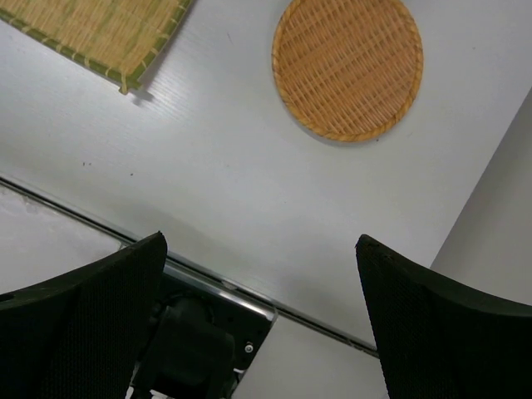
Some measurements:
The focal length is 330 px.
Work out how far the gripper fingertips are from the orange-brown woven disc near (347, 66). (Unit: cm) approx. 29.4 centimeters
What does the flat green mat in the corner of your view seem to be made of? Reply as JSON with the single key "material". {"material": "bamboo or a similar woven plant fibre"}
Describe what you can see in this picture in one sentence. A round tan woven disc and part of a greenish woven mat lie on a pale grey-white surface, with my dark gripper fingers at the lower edge and a black device between them.
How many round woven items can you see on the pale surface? There is one round woven item.
